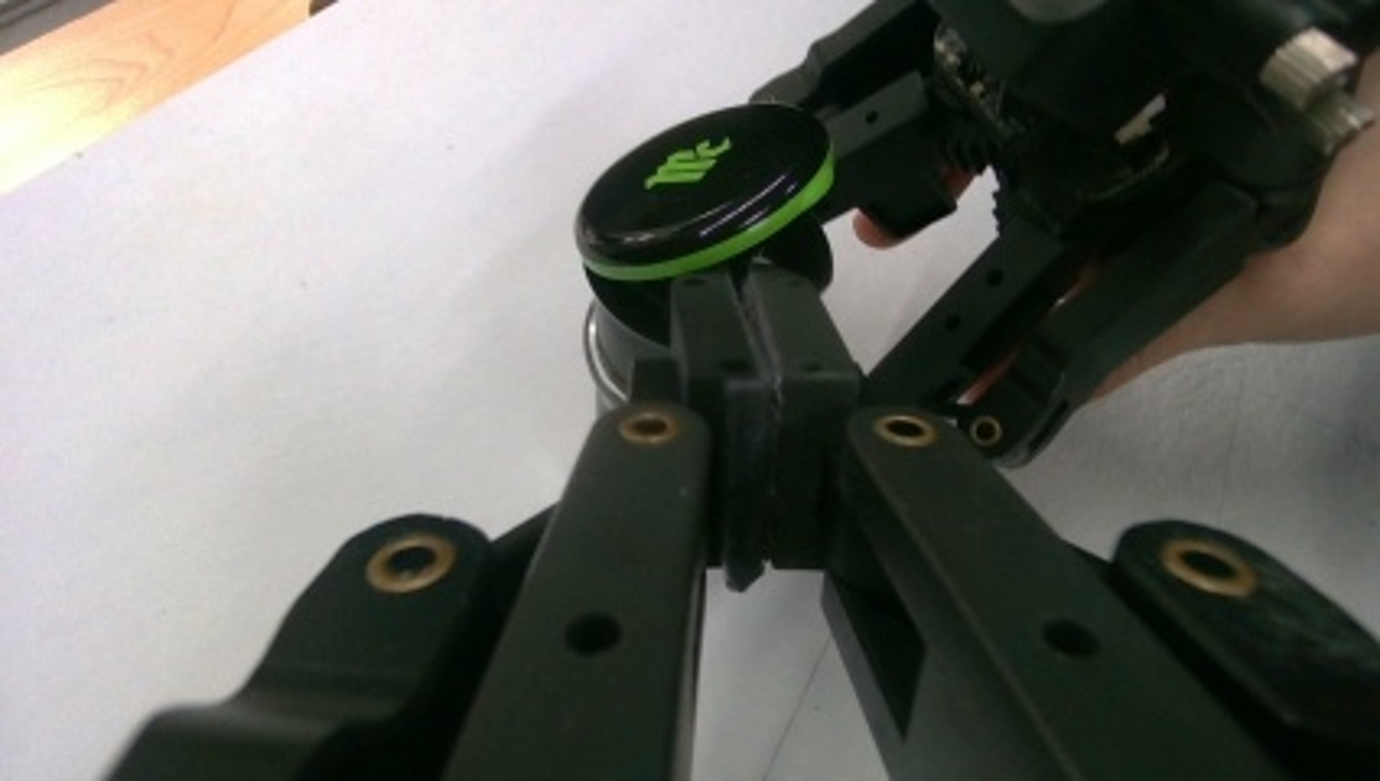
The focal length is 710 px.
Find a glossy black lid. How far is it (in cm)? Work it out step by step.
Pixel: (701, 193)
Endpoints: (584, 252), (826, 131)
Size in the image = √((826 − 584)² + (252 − 131)²) = 271 px
Physical size ≈ 5.0 cm
Distance = focal length × physical size ÷ size in the image = 710 × 5.0 ÷ 271 = 13.1 cm
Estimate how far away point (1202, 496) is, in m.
0.220
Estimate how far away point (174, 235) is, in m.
0.233
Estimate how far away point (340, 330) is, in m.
0.220
